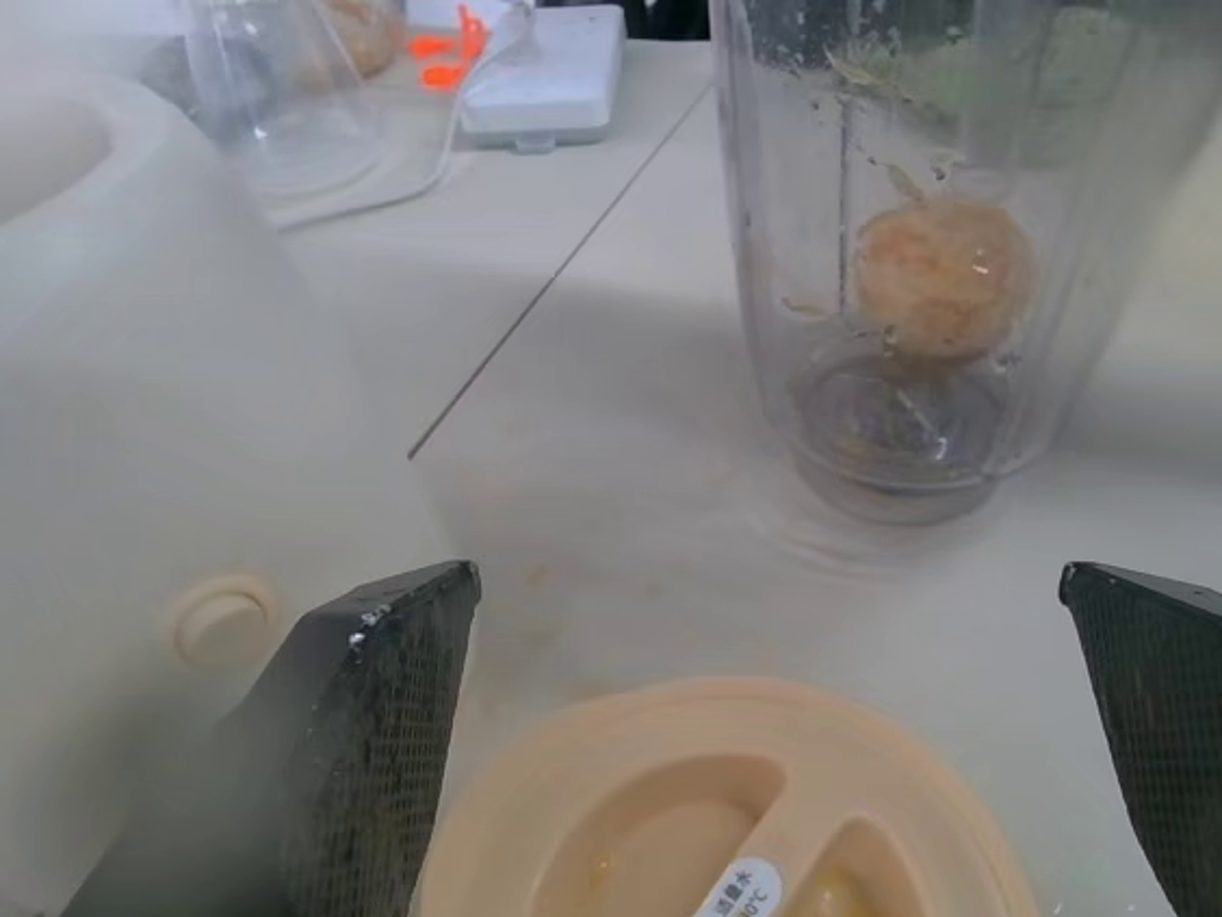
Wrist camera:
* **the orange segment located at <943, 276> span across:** 4.1 cm
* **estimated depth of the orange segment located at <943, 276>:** 20.0 cm
